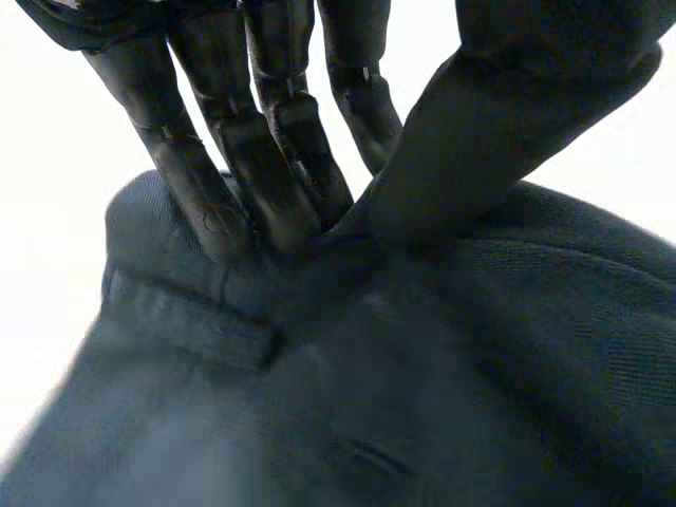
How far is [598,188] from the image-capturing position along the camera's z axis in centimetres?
78.1

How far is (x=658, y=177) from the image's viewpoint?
796 millimetres
